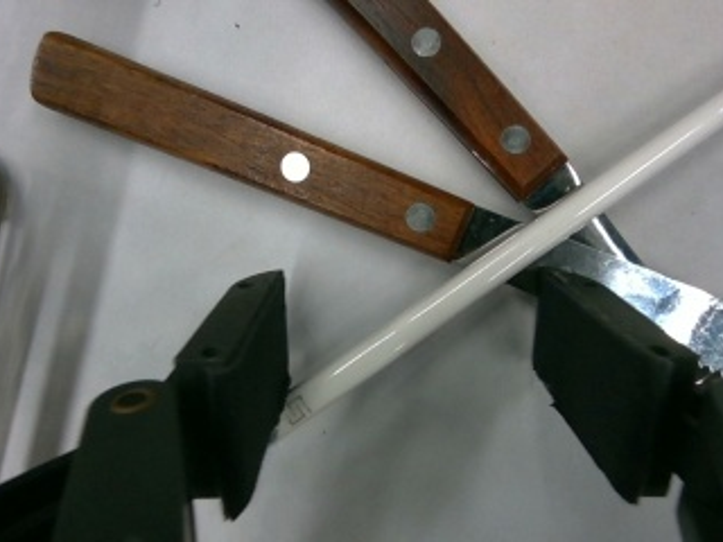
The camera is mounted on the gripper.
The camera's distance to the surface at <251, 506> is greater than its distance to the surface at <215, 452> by 2 inches.
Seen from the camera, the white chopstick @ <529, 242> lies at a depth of 4 inches.
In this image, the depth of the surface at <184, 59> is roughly 4 inches.
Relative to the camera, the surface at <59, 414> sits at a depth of 5 inches.
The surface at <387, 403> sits 4 inches from the camera.
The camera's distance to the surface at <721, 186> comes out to 4 inches.
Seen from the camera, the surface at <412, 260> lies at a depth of 4 inches.
